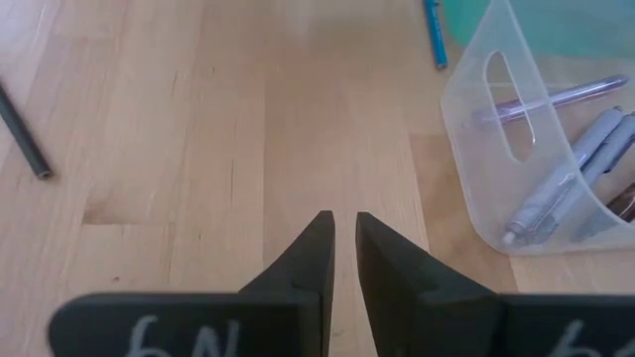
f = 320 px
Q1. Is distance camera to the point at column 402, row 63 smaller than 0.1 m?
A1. No

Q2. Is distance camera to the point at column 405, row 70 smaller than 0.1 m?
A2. No

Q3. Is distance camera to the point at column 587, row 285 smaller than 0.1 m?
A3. No

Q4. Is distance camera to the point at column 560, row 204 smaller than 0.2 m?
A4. Yes

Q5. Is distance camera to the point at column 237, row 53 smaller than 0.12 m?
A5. No

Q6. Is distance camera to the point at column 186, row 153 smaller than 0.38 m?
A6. Yes

